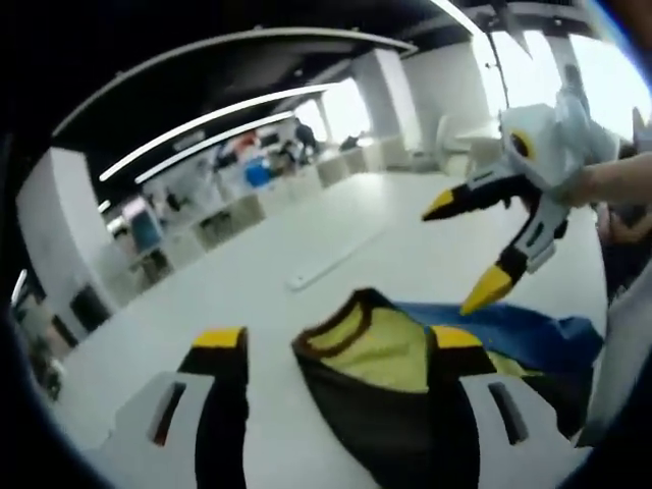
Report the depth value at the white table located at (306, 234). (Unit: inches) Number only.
27.2
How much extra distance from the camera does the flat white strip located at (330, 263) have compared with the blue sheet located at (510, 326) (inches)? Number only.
12.0
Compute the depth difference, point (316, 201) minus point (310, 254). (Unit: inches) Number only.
16.2
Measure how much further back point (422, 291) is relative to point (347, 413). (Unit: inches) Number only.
6.3
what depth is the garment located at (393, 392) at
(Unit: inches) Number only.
8.0
